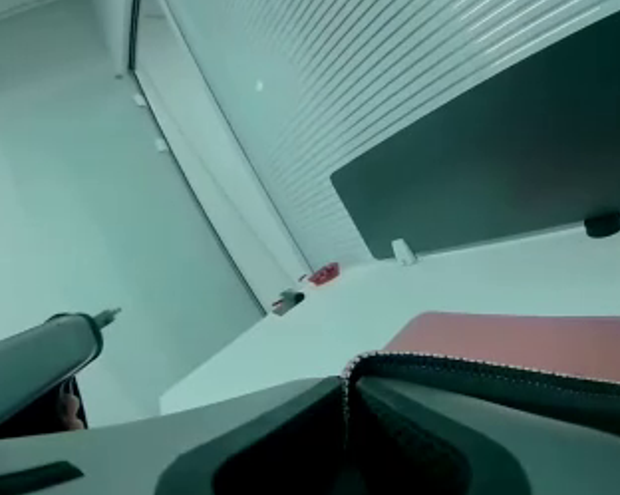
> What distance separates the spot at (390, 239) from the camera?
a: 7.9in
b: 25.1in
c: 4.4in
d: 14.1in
b
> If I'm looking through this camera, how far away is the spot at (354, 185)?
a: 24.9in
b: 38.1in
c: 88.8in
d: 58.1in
a
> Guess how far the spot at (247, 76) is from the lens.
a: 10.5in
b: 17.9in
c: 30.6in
c
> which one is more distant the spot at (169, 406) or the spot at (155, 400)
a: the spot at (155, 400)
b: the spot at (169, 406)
a
